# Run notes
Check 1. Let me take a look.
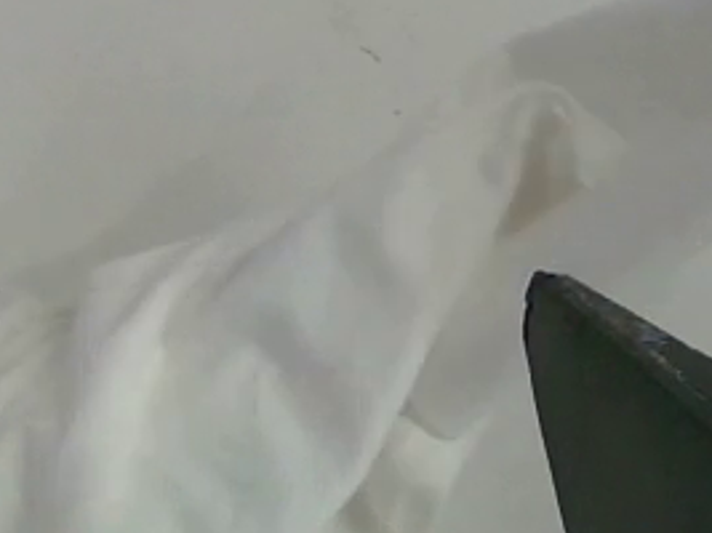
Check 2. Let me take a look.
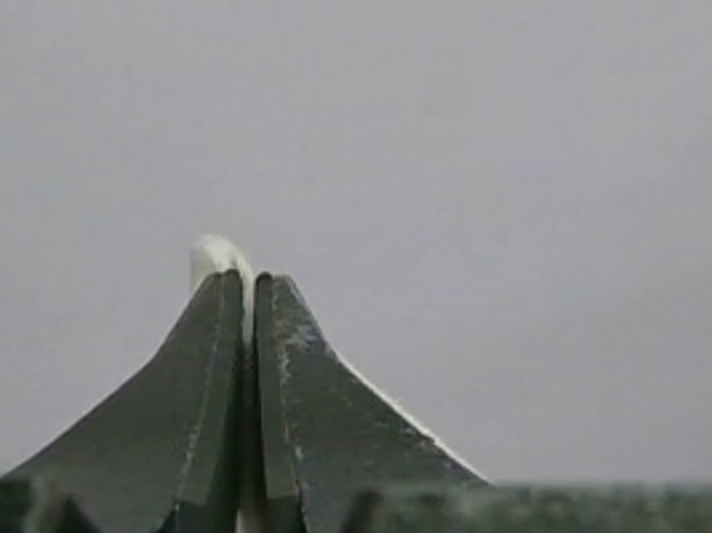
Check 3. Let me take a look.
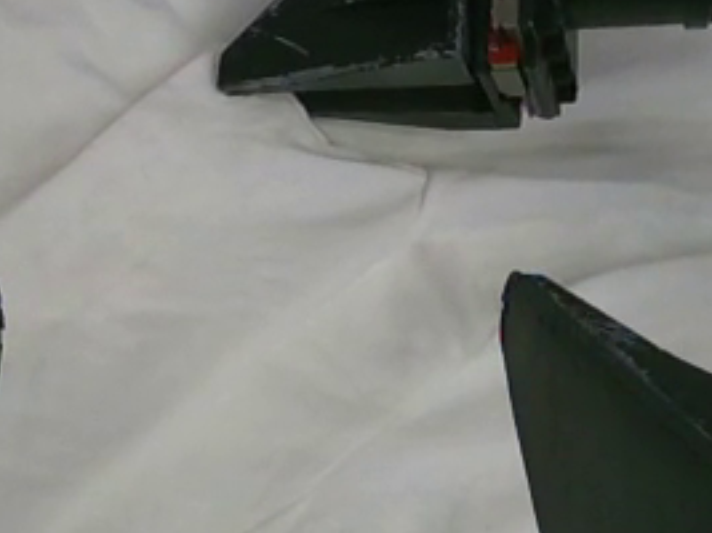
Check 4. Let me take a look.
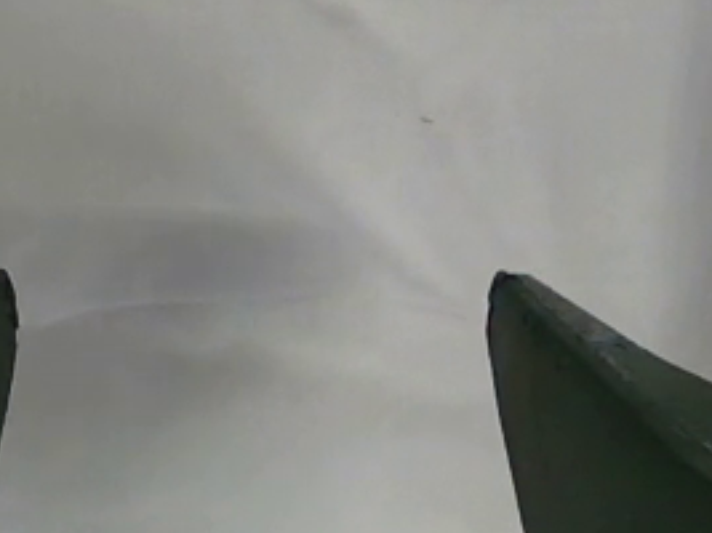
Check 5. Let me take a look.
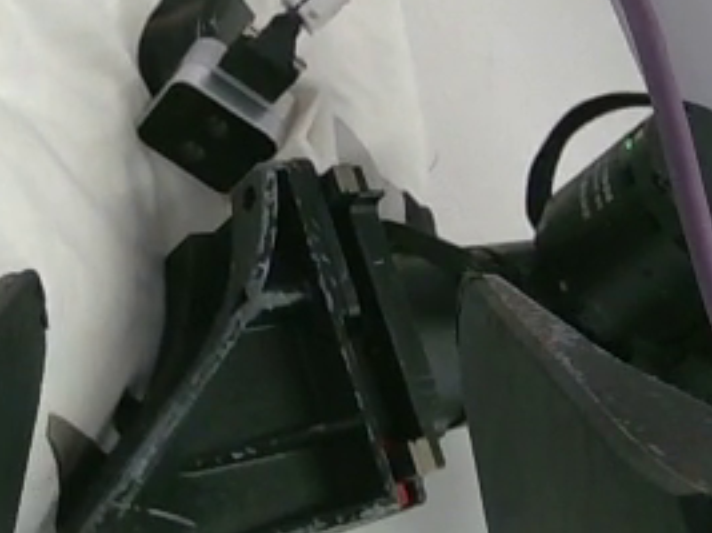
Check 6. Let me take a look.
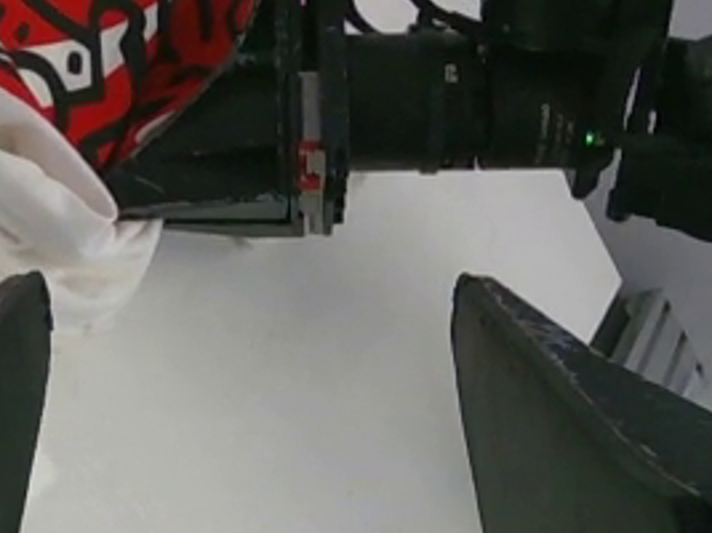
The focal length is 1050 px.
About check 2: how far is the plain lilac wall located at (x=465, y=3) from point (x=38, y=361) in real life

About 26.9 cm.

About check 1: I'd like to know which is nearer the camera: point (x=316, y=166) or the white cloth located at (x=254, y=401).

The white cloth located at (x=254, y=401).

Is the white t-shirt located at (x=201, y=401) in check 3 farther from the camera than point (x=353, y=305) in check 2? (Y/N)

N.

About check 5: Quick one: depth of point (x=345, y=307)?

About 28.8 cm.

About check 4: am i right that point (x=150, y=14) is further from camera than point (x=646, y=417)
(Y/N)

Y.

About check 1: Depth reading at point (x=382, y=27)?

About 52.1 cm.

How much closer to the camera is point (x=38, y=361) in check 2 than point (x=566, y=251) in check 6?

27.8 cm.

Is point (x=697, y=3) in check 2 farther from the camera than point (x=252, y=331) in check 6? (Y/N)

Y.

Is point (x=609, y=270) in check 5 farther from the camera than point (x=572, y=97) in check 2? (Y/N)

N.

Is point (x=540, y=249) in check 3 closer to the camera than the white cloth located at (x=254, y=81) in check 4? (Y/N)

N.

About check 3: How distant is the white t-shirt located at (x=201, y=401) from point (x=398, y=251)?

About 8.1 cm.

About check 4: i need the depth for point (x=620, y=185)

About 22.4 cm.

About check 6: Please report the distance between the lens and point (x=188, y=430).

About 43.4 cm.

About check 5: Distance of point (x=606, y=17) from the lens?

About 69.1 cm.

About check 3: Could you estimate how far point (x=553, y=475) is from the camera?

About 13.1 cm.

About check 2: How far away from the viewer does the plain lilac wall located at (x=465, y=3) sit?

About 51.8 cm.

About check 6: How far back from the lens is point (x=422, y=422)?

About 56.3 cm.

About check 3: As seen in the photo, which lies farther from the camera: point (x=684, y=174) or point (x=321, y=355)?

Point (x=684, y=174).

